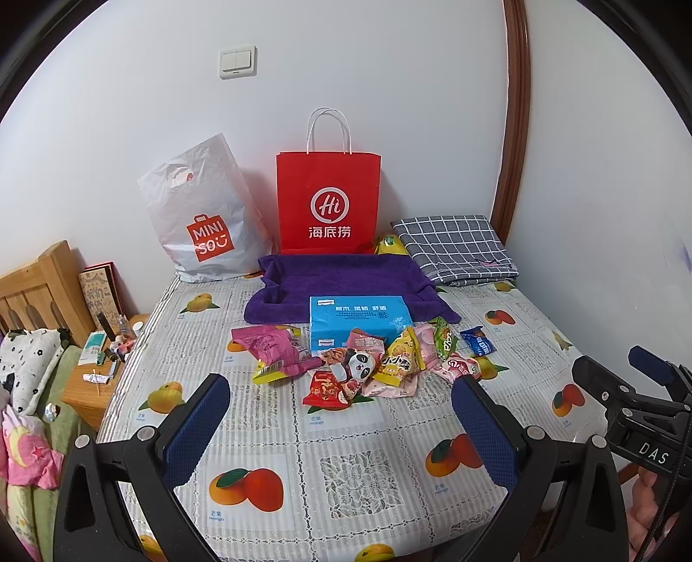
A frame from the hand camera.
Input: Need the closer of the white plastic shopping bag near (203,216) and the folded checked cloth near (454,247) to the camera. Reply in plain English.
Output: Of the white plastic shopping bag near (203,216) and the folded checked cloth near (454,247), the one in front from the camera's view is the white plastic shopping bag.
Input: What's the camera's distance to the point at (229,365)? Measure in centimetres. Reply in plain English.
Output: The picture puts the point at (229,365) at a depth of 36.9cm.
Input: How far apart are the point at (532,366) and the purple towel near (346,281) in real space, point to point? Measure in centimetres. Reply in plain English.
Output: A string stretched from the point at (532,366) to the purple towel near (346,281) would measure 41.8cm.
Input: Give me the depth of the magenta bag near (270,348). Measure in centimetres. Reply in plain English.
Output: Relative to the camera, the magenta bag near (270,348) sits at a depth of 33.2cm.
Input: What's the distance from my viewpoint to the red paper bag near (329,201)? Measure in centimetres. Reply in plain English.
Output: Measured from the camera, the red paper bag near (329,201) is 55.2cm away.
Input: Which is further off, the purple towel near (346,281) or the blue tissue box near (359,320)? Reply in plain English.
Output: Comparing how far the purple towel near (346,281) and the blue tissue box near (359,320) are from the camera, the farther is the purple towel.
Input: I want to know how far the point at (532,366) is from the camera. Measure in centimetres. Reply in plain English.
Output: Looking through the camera, the point at (532,366) is about 37.2cm away.
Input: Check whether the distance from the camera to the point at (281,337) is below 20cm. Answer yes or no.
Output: no
